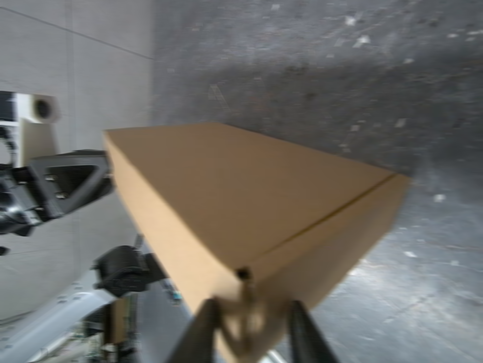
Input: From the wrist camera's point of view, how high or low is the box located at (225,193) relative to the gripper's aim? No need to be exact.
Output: Up 3 centimetres.
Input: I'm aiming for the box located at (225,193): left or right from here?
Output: Left.
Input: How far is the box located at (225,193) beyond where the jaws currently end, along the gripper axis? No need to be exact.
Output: 5 centimetres.
